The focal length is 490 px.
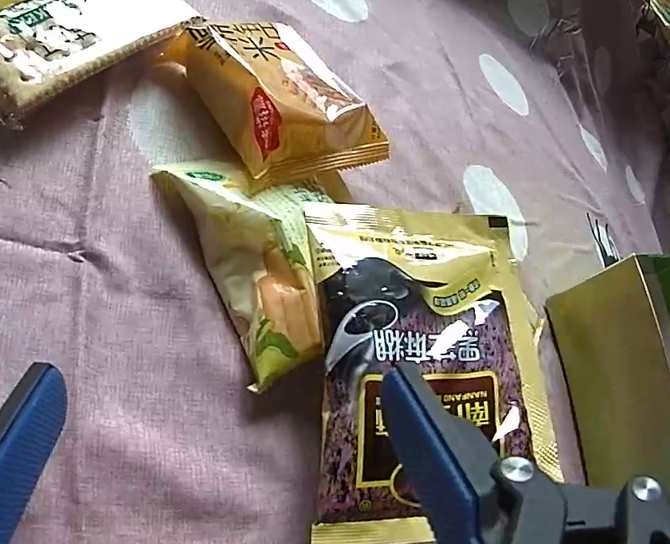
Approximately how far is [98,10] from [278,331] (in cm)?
14.8

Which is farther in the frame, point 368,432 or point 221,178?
point 221,178

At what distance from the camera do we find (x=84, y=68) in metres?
0.153

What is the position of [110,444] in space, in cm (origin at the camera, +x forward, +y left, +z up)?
(12.7, 6.4, -5.3)

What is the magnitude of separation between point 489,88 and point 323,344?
0.327 m

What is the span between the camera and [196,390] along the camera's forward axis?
153 mm

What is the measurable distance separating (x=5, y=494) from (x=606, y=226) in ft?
1.695

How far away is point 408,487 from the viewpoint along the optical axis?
143 millimetres

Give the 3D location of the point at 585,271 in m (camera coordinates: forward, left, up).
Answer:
(0.372, -0.213, -0.002)

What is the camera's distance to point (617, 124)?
0.662 metres

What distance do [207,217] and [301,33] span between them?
0.506 ft

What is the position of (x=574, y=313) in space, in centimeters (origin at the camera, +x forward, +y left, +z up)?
(28.4, -15.4, -2.8)

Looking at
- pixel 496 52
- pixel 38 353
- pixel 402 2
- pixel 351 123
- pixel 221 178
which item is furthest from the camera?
pixel 496 52

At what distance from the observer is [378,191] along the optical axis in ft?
0.805

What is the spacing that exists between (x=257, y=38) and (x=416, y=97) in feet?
0.464

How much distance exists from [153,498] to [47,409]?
0.171ft

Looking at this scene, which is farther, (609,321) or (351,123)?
(609,321)

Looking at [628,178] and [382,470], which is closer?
[382,470]

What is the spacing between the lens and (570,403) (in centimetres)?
28.4

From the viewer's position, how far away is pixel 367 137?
21.4 cm

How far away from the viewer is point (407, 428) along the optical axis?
10.6cm

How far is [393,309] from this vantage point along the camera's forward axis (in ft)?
0.547

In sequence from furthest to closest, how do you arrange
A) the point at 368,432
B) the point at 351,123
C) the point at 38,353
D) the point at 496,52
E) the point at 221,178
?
the point at 496,52 > the point at 351,123 > the point at 221,178 > the point at 368,432 > the point at 38,353
